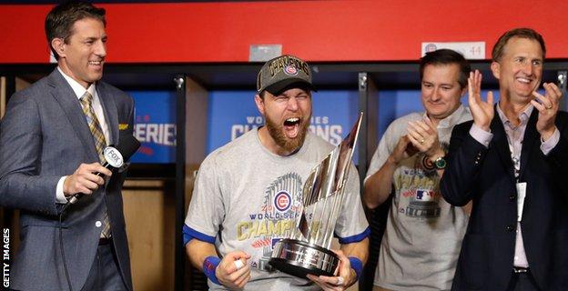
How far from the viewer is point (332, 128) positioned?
3.75 meters

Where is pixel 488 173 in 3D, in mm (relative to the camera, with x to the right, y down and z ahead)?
(625, 85, 2424)

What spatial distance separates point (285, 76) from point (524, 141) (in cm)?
75

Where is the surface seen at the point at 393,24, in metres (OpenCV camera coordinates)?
(0.48, -0.53, 3.48)

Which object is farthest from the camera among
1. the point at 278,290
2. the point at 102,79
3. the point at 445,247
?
the point at 102,79

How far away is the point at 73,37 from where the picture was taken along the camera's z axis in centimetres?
259

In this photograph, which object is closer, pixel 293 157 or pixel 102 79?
pixel 293 157

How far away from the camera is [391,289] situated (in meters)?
2.99

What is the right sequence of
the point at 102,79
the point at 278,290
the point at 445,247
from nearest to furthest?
the point at 278,290, the point at 445,247, the point at 102,79

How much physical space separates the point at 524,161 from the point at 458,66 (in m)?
0.69

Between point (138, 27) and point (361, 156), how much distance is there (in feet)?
4.02

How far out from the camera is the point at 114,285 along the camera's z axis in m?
2.54

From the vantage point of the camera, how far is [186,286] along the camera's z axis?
3.39 m

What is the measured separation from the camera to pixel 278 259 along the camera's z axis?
2.02 m

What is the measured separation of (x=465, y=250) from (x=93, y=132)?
48.3 inches

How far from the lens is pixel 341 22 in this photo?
11.5 feet

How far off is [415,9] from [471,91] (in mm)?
1148

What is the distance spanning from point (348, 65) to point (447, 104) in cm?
50

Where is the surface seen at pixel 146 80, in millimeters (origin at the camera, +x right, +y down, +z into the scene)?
(-636, -300, 3658)

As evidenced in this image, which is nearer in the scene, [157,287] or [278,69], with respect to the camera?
[278,69]

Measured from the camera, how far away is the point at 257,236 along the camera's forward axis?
2338mm

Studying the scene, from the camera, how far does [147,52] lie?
364cm

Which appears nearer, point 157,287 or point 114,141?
point 114,141
